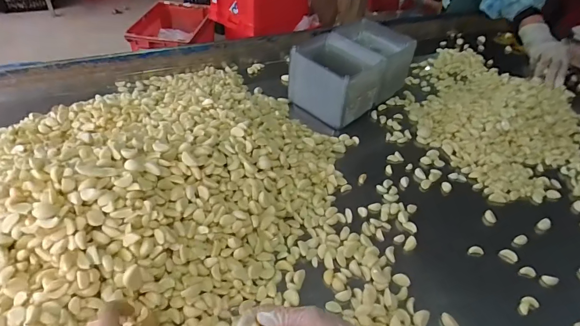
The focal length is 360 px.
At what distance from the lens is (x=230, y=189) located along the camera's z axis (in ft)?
1.959

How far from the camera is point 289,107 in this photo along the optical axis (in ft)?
2.972

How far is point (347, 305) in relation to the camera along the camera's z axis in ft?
1.785

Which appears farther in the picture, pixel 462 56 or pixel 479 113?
pixel 462 56

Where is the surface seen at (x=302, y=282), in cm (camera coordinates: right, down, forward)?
(1.9, 18.3, 56.0)

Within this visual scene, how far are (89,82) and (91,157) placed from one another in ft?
1.644

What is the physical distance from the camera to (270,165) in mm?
652

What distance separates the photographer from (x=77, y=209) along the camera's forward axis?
1.574 ft

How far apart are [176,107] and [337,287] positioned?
454 millimetres

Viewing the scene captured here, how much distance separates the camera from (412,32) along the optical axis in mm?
1456

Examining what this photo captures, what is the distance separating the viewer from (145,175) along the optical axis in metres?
0.530

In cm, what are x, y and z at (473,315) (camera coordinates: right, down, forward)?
(28.3, 23.6, 56.4)

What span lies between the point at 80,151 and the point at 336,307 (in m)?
0.446

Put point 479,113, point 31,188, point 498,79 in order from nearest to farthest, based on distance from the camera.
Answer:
point 31,188 < point 479,113 < point 498,79

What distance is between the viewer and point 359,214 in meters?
0.666

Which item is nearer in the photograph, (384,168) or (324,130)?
(384,168)

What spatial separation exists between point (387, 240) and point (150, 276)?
0.384 meters

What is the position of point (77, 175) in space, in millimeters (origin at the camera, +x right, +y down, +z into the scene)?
(-290, 17, 498)

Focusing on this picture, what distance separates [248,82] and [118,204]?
580 millimetres

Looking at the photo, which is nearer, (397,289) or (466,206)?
(397,289)

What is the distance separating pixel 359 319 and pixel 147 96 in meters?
0.590

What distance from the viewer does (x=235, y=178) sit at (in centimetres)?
60.8

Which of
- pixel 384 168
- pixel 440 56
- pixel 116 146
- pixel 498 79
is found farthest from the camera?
pixel 440 56
